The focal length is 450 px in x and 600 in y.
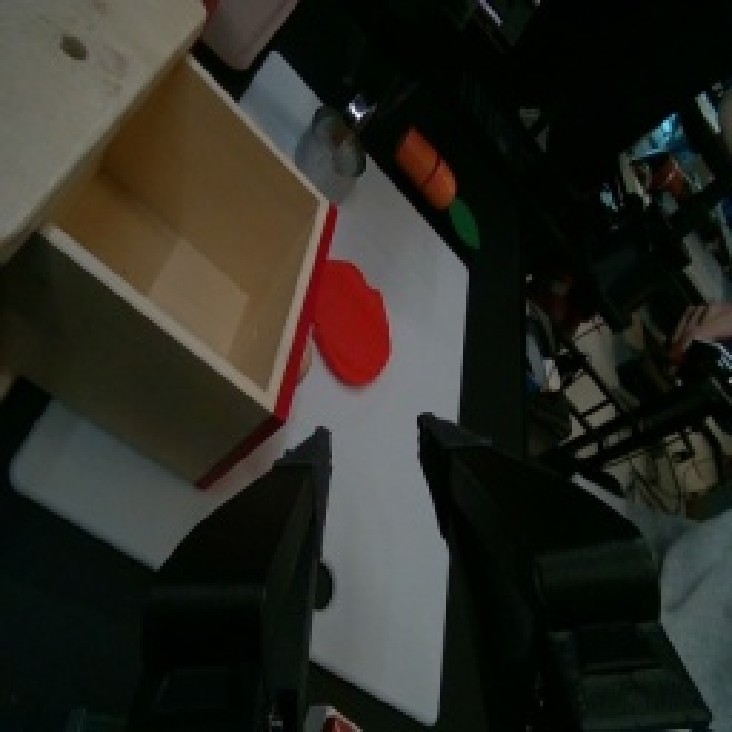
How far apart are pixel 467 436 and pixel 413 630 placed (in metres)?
0.249

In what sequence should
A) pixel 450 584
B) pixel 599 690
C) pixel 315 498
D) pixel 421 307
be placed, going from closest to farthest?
pixel 599 690 → pixel 315 498 → pixel 450 584 → pixel 421 307

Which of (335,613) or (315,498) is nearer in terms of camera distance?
(315,498)

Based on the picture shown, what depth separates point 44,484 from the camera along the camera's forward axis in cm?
22.5

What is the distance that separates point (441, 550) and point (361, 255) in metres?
0.215

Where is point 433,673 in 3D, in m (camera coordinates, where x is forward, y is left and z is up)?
(0.332, -0.050, -0.171)

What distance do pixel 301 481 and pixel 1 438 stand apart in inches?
8.02

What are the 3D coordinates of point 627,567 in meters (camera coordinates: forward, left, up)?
(0.075, -0.044, -0.025)

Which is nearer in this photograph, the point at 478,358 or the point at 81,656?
the point at 81,656

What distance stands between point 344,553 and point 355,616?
0.032 meters

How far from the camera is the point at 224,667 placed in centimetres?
6.9

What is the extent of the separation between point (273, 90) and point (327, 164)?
8.1 cm

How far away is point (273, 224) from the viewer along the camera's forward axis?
0.290 m

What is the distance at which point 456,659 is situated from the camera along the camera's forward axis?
34.8cm

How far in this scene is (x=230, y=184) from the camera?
0.281m

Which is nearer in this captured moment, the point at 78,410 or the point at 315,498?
the point at 315,498

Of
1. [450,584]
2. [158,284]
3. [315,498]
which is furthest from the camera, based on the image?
[450,584]

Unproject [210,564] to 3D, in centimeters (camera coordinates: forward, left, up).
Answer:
(7.7, 2.7, -2.5)

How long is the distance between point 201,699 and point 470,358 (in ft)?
1.464

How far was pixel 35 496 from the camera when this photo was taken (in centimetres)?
22.1

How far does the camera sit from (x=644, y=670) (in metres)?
0.069

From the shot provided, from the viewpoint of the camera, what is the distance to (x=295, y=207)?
27.9 centimetres

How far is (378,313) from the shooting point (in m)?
0.413
